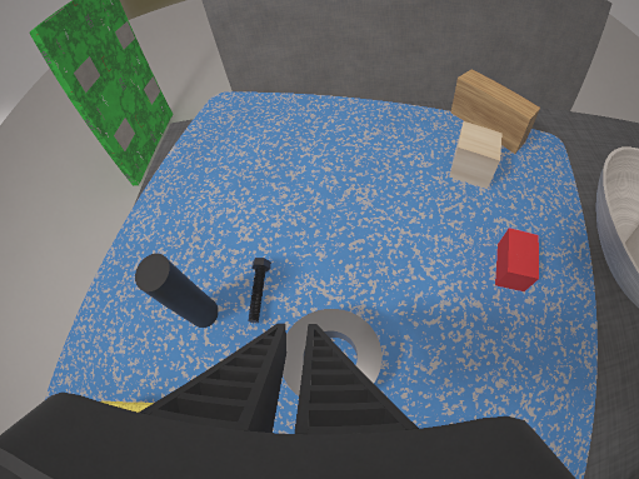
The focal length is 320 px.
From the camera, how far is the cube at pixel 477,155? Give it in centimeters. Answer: Around 22.6 centimetres.
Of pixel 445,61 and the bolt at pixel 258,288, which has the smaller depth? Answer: The bolt at pixel 258,288, it seems.
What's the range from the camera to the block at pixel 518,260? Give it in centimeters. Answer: Depth: 18.9 centimetres.
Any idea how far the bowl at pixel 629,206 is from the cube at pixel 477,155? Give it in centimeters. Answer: Around 18.6 centimetres.
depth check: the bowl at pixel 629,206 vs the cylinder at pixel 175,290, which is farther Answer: The bowl is further.
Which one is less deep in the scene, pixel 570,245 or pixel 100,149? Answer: pixel 570,245
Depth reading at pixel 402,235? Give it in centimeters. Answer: Maybe 23.6 centimetres.
